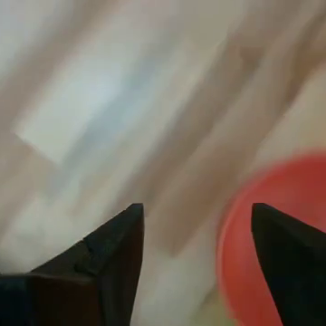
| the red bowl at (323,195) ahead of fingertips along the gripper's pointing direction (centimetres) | 13.3 |
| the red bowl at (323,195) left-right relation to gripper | right |
